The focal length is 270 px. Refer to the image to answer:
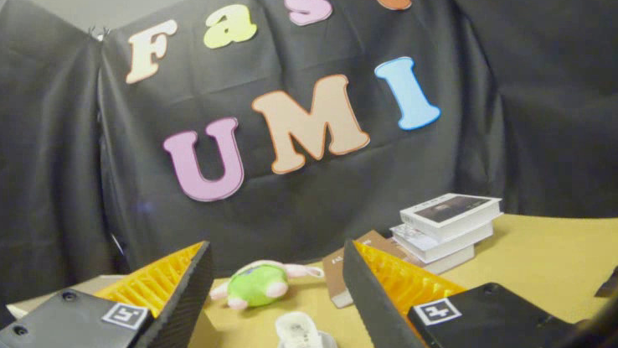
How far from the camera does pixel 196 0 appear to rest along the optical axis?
3.312ft

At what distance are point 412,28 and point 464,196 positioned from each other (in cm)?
85.1

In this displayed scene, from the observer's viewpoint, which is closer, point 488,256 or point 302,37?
point 488,256

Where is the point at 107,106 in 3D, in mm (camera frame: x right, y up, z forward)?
(-886, 310, 939)

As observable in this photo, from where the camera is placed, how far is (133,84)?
0.979 m

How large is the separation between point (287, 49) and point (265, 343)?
1.105m

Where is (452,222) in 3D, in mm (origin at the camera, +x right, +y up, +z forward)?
(300, -125, 514)

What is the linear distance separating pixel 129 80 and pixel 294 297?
1189mm

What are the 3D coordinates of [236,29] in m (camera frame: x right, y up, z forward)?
(-0.306, 0.707, 1.000)

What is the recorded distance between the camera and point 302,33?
39.36 inches

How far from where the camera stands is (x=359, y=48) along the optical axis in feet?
3.251

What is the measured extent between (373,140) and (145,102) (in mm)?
951

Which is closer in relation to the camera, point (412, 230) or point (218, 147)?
point (412, 230)

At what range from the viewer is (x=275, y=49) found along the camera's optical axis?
3.274 ft

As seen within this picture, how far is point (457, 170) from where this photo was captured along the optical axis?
955 millimetres

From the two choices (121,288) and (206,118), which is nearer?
(121,288)

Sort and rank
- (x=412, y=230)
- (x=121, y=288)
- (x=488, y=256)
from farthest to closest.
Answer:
(x=412, y=230)
(x=488, y=256)
(x=121, y=288)

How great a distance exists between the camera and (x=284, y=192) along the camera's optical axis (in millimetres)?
985

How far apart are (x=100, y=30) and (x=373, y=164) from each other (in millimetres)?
1688

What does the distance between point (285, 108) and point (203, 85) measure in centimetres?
36.0

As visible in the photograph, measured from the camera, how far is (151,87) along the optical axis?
0.981m

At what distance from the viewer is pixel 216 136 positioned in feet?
3.206

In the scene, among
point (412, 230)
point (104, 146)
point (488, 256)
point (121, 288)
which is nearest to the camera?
point (121, 288)
